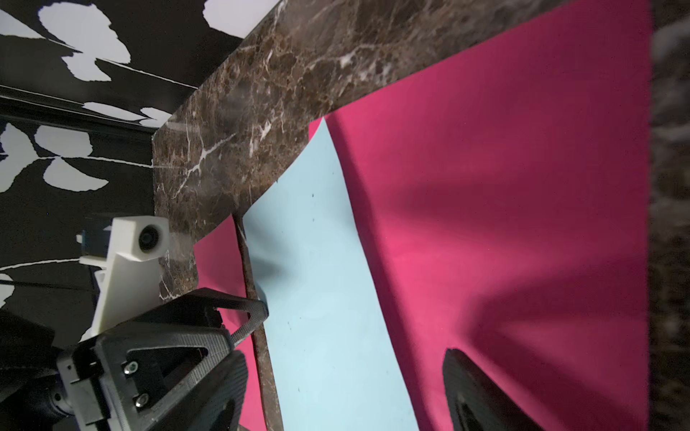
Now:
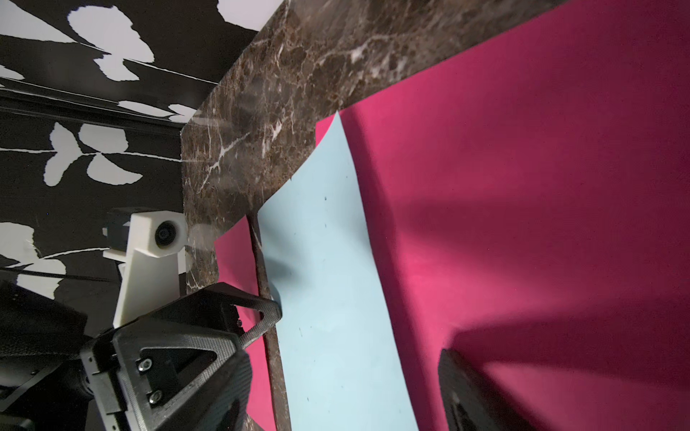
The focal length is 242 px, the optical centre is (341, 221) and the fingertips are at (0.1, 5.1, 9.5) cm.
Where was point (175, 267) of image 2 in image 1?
[156, 272]
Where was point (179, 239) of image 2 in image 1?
[162, 242]
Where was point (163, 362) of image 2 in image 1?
[149, 365]
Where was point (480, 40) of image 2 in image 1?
[451, 51]
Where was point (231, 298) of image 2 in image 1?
[216, 301]
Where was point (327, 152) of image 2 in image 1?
[314, 152]
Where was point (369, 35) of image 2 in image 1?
[357, 44]
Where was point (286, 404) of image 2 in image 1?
[277, 399]
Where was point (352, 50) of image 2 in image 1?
[341, 57]
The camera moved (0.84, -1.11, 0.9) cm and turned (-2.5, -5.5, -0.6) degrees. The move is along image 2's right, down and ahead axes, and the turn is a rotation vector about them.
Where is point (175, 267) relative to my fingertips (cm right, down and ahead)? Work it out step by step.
In image 1: (156, 272)
Lens distortion: small
Corrected for the turn = (156, 272) rotated by (2.5, 5.5, 0.6) degrees = (191, 256)
Disparity in x = 191 − 175 = 16 px
Pixels from centre = 191 − 341 = -150 px
Depth = (focal length × move right − pixels from centre × move ahead) ÷ disparity = (242 × 0.84 − (-150) × 0.9) ÷ 16 = (203.28 − (-135)) ÷ 16 = 338.28 ÷ 16 = 21.1 cm
Right of the camera ≈ -14.5 cm
Down from the camera ≈ 3.7 cm
Offset = (right, down, depth) − fingertips = (-14.5, 3.7, 21.1) − (0.1, 5.1, 9.5) = (-14.6, -1.4, 11.6) cm
Would closing now pinch that exact spot? no
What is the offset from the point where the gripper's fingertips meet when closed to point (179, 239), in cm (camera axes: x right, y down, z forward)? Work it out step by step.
In image 1: (162, 242)
Lens distortion: small
Corrected for the turn = (162, 242) rotated by (2.5, 5.5, 0.6) degrees = (196, 229)
Disparity in x = 196 − 179 = 17 px
Pixels from centre = 196 − 341 = -145 px
Depth = (focal length × move right − pixels from centre × move ahead) ÷ disparity = (242 × 0.84 − (-145) × 0.9) ÷ 17 = (203.28 − (-130.5)) ÷ 17 = 333.78 ÷ 17 = 19.6 cm
Right of the camera ≈ -13.1 cm
Down from the camera ≈ 1.3 cm
Offset = (right, down, depth) − fingertips = (-13.1, 1.3, 19.6) − (0.1, 5.1, 9.5) = (-13.2, -3.8, 10.1) cm
Would closing now pinch that exact spot? no
